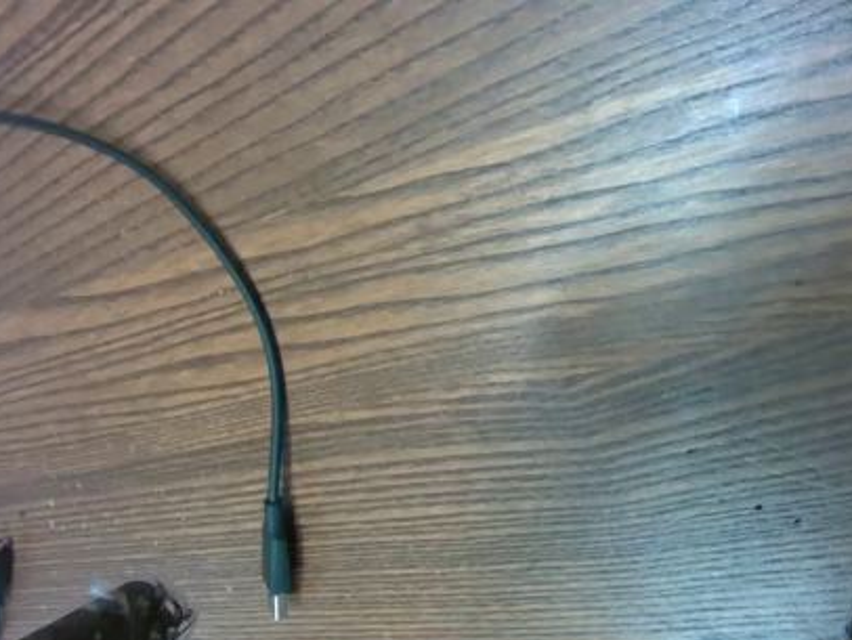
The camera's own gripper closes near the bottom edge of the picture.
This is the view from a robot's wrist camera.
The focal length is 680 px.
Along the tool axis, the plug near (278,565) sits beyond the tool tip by 0.131m.
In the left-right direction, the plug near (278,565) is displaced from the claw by 0.092m left.
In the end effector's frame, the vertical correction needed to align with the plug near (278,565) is 0.101m down.
